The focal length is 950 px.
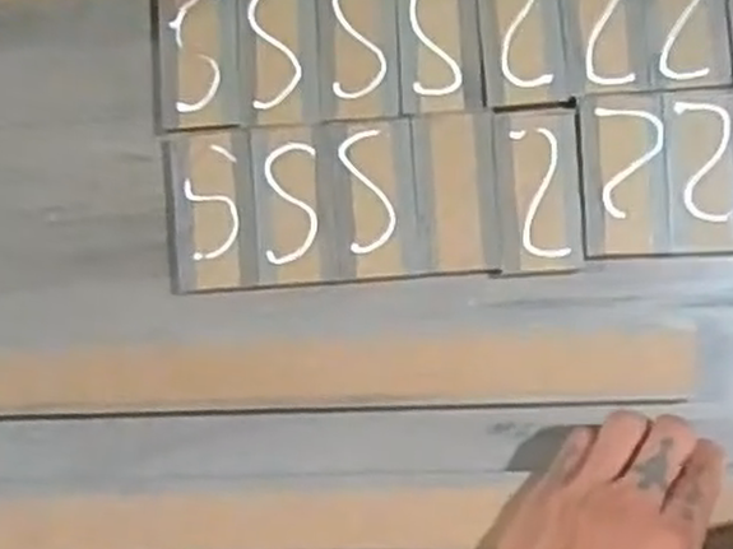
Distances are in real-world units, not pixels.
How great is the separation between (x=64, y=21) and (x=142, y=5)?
0.140 ft

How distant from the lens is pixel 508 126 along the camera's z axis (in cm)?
48.0

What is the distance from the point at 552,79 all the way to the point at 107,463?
29.5 centimetres

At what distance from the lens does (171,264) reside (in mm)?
478

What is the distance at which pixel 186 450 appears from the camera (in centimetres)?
47.7

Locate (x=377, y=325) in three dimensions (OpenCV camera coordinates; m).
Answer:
(0.006, 0.025, 0.471)

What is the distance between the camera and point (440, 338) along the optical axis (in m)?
0.470

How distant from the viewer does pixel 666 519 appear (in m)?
0.388

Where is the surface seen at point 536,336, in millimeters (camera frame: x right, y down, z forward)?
(83, 31, 466)

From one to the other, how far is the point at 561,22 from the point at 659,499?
240mm

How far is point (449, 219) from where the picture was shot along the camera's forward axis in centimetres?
47.1

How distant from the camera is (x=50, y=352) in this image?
0.464 metres

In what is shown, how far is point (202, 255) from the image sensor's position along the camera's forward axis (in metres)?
0.477

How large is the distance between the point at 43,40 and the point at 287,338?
0.675 feet

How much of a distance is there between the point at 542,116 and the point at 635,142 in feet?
0.155

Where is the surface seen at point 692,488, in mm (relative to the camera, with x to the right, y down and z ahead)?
(141, 93, 408)

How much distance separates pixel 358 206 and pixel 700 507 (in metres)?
0.210

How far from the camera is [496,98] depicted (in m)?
0.483
